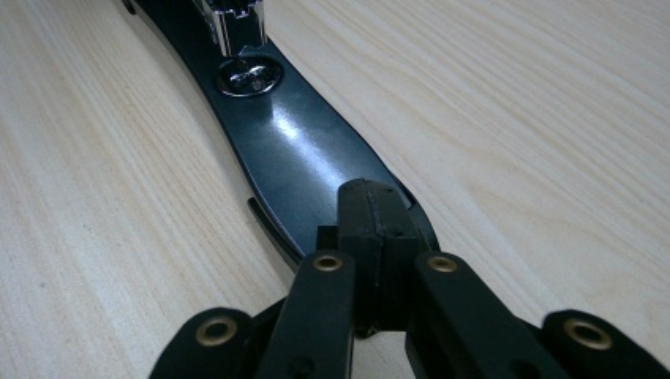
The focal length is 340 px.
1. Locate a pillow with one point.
not visible
2. Depth reading at the spot at (422,163)?
14.7 centimeters
3. Locate a screw with one point.
(248,76)
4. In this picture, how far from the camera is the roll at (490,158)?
not in the image
